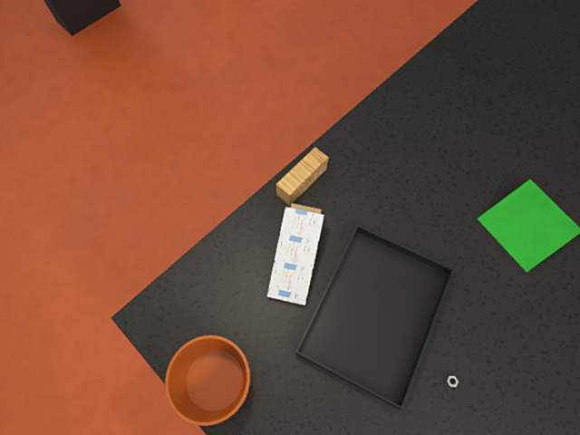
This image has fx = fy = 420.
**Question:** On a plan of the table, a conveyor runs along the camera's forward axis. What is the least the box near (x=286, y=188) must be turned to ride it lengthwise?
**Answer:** 42°

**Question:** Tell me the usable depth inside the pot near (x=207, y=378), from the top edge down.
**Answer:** 7.9 cm

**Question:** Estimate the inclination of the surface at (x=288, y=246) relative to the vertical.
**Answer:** 66°

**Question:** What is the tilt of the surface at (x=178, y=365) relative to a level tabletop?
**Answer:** 82°

